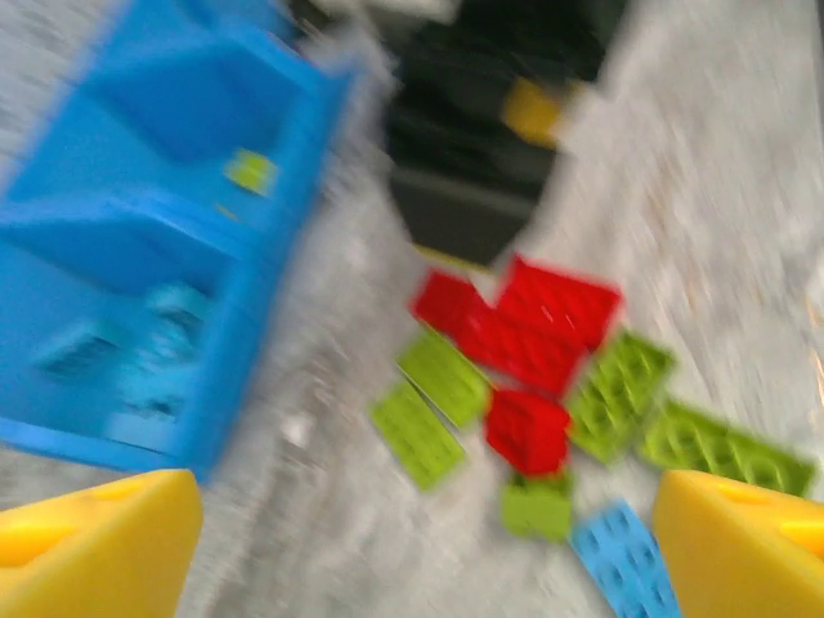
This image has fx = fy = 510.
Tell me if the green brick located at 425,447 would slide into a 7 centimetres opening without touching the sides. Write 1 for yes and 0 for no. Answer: 1
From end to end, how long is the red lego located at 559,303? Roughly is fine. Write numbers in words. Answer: Six centimetres
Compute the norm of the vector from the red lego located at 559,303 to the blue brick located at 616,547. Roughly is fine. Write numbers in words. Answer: Twelve centimetres
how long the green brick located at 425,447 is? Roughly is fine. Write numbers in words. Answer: Six centimetres
